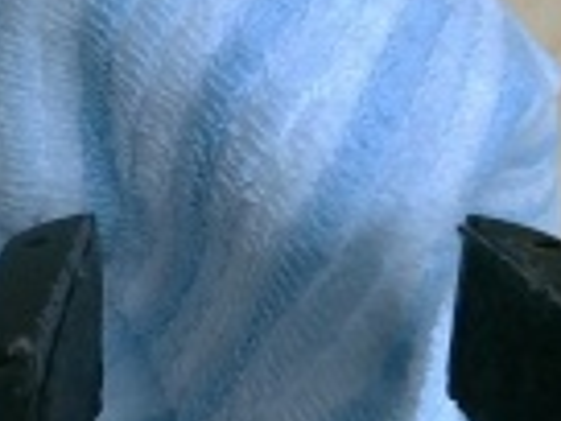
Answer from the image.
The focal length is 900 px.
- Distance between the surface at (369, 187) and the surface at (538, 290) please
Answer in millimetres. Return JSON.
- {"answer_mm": 28}
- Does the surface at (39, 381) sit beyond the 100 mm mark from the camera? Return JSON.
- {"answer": false}
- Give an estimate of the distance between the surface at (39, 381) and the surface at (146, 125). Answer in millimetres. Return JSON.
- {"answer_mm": 60}
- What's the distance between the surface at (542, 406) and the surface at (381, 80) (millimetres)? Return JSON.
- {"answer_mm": 53}
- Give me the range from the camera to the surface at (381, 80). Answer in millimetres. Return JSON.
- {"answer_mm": 122}
